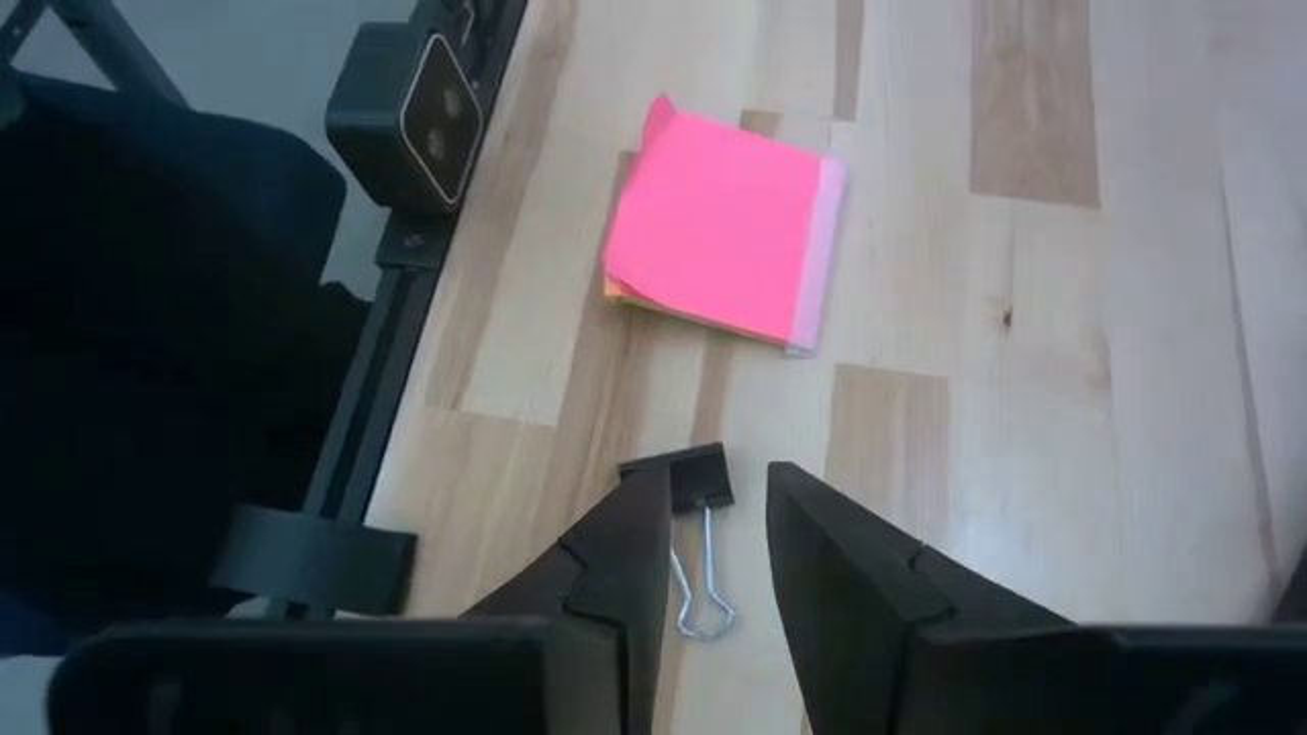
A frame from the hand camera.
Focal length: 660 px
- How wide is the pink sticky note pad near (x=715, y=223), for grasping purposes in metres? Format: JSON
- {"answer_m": 0.075}
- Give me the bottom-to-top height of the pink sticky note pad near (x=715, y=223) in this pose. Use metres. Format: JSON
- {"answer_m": 0.021}
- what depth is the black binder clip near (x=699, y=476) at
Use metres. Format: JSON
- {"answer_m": 0.202}
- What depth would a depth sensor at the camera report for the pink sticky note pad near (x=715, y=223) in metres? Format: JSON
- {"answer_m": 0.227}
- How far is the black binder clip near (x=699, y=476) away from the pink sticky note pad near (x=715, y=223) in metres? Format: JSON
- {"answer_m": 0.087}
